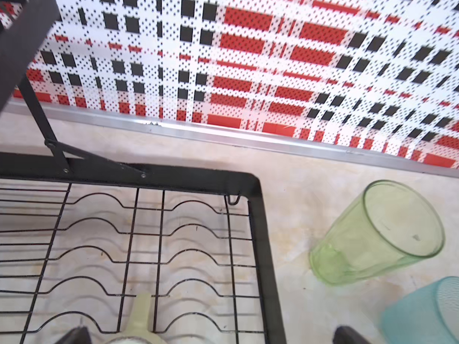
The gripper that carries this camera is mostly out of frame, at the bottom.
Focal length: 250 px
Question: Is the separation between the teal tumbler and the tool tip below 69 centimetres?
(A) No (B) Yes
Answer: (B) Yes

